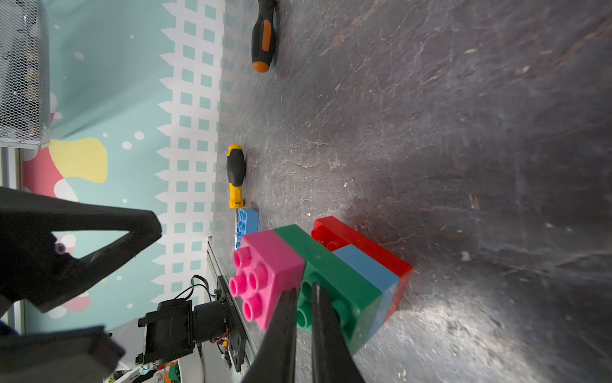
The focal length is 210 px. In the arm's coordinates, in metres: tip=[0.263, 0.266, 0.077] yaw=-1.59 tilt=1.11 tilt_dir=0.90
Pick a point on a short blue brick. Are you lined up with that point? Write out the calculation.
Short blue brick: at (364, 265)
Where the gripper would land if lowered straight down: (303, 307)
Offset right in the image ≈ 0.008 m
Offset up in the image ≈ 0.015 m
Image right, in the arm's axes = (cos(yaw), sin(yaw)) = (cos(-1.59), sin(-1.59)) = (-0.019, -1.000)
Image up, in the arm's axes = (-sin(yaw), cos(yaw)) = (1.000, -0.019)
Move = offset right × image right + offset up × image up = 0.008 × (-0.019, -1.000) + 0.015 × (1.000, -0.019) = (0.015, -0.008) m
New position = tip + move = (0.263, 0.266) + (0.015, -0.008) = (0.278, 0.258) m
Distance to move = √(0.015² + (-0.008)²) = 0.017 m
Lined up (within 0.02 m)? 0.017 < 0.02, so yes
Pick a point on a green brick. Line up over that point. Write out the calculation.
Green brick: at (353, 294)
Where the gripper would land if lowered straight down: (303, 307)
Offset right in the image ≈ 0.020 m
Offset up in the image ≈ 0.009 m
Image right, in the arm's axes = (cos(yaw), sin(yaw)) = (cos(-1.59), sin(-1.59)) = (-0.019, -1.000)
Image up, in the arm's axes = (-sin(yaw), cos(yaw)) = (1.000, -0.019)
Move = offset right × image right + offset up × image up = 0.020 × (-0.019, -1.000) + 0.009 × (1.000, -0.019) = (0.009, -0.020) m
New position = tip + move = (0.263, 0.266) + (0.009, -0.020) = (0.272, 0.246) m
Distance to move = √(0.009² + (-0.020)²) = 0.022 m
Already lined up (within 0.02 m)? 0.022 ≥ 0.02, so no
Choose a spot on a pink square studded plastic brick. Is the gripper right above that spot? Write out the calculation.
Pink square studded plastic brick: at (268, 265)
Where the gripper would land if lowered straight down: (303, 307)
Offset right in the image ≈ -0.001 m
Offset up in the image ≈ 0.019 m
Image right, in the arm's axes = (cos(yaw), sin(yaw)) = (cos(-1.59), sin(-1.59)) = (-0.019, -1.000)
Image up, in the arm's axes = (-sin(yaw), cos(yaw)) = (1.000, -0.019)
Move = offset right × image right + offset up × image up = -0.001 × (-0.019, -1.000) + 0.019 × (1.000, -0.019) = (0.019, 0.001) m
New position = tip + move = (0.263, 0.266) + (0.019, 0.001) = (0.282, 0.267) m
Distance to move = √(0.019² + 0.001²) = 0.019 m
Lined up (within 0.02 m)? 0.019 < 0.02, so yes
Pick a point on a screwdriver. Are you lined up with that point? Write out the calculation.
Screwdriver: at (264, 35)
Where the gripper would land if lowered straight down: (303, 307)
Offset right in the image ≈ -0.163 m
Offset up in the image ≈ 0.255 m
Image right, in the arm's axes = (cos(yaw), sin(yaw)) = (cos(-1.59), sin(-1.59)) = (-0.019, -1.000)
Image up, in the arm's axes = (-sin(yaw), cos(yaw)) = (1.000, -0.019)
Move = offset right × image right + offset up × image up = -0.163 × (-0.019, -1.000) + 0.255 × (1.000, -0.019) = (0.258, 0.158) m
New position = tip + move = (0.263, 0.266) + (0.258, 0.158) = (0.521, 0.424) m
Distance to move = √(0.258² + 0.158²) = 0.303 m
Lined up (within 0.02 m)? 0.303 ≥ 0.02, so no
